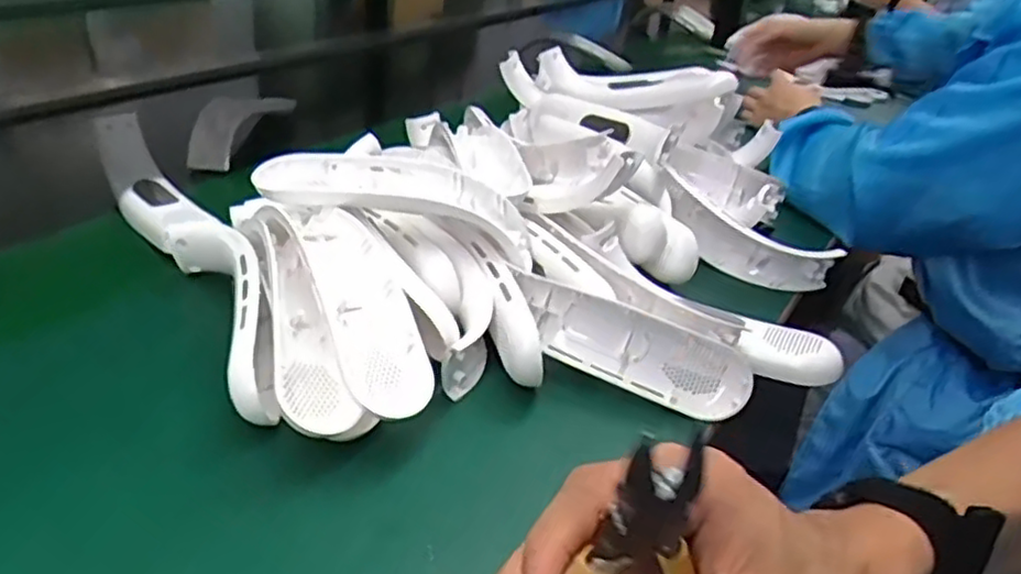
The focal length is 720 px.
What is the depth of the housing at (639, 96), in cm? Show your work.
Edge pixels: (538, 62), (736, 88)
Real size ≈ 21.0 cm
Size in pixels = sqrt((736 - 538)^2 + (88 - 62)^2) = 200 px
Distance from the camera = focal length * real size / size in pixels = 720 * 21.0 / 200 = 75.6 cm
